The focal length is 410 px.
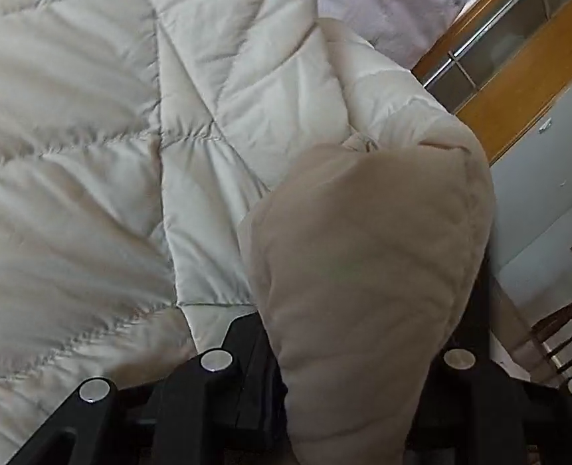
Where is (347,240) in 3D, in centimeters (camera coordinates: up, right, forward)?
(-0.2, 1.1, 7.6)

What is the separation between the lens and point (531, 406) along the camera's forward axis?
0.066 m

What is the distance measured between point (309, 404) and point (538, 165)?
2.484 m

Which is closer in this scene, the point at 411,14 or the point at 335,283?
the point at 335,283

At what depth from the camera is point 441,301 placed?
3.08 inches

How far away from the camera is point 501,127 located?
5.083 feet

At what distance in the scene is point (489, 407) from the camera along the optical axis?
0.064 metres

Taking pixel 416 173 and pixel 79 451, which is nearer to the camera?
pixel 79 451

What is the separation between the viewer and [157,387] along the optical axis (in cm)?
8.0

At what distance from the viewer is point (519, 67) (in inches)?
57.46

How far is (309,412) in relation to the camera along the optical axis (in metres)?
0.075

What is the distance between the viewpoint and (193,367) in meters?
0.083

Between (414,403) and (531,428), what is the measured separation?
0.025m

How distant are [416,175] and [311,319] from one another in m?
0.036

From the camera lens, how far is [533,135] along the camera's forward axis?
161.6cm

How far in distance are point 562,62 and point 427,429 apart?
1842 mm

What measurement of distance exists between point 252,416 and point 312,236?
3.7cm

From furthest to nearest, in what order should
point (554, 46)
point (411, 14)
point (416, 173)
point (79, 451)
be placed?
point (554, 46) → point (411, 14) → point (416, 173) → point (79, 451)

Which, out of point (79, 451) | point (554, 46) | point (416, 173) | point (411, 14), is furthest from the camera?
point (554, 46)

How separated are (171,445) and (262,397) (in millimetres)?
22

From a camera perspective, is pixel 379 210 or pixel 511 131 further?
pixel 511 131

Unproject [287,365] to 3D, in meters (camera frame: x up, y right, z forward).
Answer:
(-0.026, 0.000, 0.079)

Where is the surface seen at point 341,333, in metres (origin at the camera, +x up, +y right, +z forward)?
(-0.019, 0.010, 0.074)
